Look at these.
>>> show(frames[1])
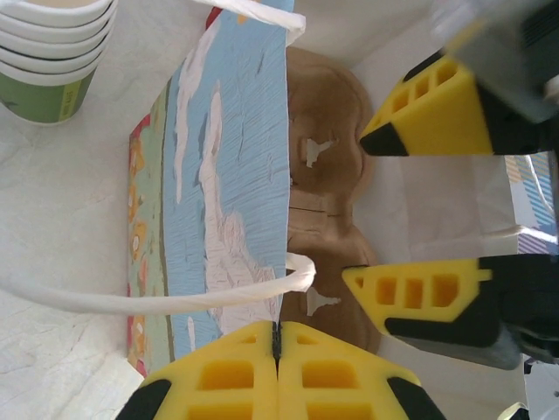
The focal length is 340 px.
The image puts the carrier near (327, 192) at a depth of 219mm.
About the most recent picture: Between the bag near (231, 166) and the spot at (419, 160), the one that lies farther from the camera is the spot at (419, 160).
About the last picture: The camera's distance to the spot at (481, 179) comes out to 163mm.
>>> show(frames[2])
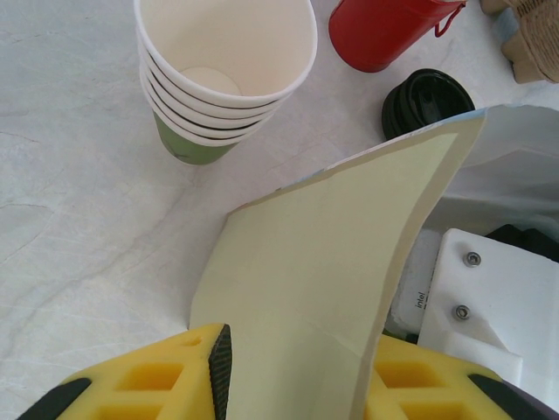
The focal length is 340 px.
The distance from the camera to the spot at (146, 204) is 301mm.
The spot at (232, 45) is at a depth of 230mm.
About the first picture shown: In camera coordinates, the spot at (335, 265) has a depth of 210mm.
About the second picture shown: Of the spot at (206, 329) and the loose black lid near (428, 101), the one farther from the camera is the loose black lid near (428, 101).
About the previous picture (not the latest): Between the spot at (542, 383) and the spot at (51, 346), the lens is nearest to the spot at (51, 346).
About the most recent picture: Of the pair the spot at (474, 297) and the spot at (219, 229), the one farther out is the spot at (219, 229).
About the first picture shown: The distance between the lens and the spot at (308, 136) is 251mm.
